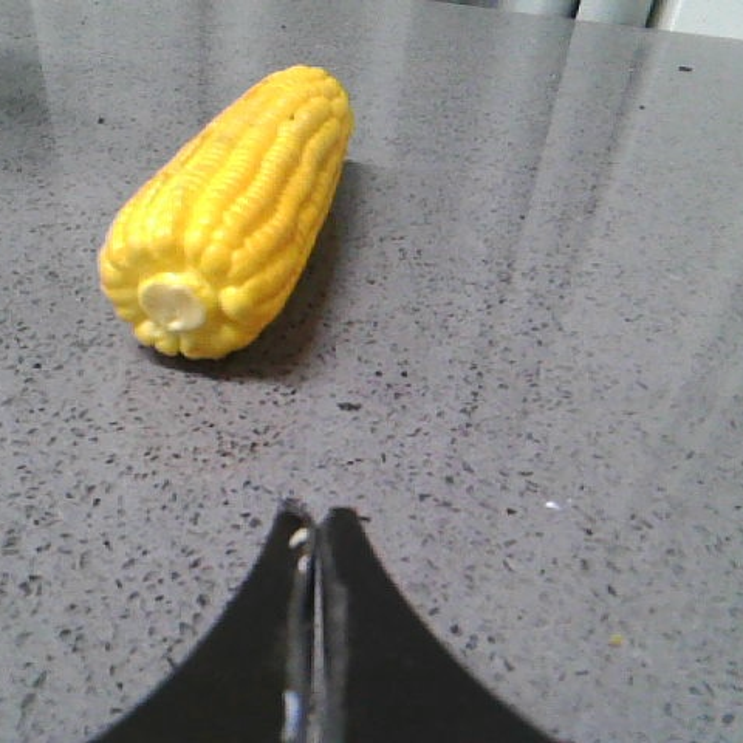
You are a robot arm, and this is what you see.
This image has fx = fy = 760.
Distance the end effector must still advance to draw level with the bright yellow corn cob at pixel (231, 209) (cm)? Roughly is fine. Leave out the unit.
10

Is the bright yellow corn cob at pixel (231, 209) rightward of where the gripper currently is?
No

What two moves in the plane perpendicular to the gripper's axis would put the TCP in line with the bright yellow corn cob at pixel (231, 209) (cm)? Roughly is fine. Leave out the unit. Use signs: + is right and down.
-2, -4

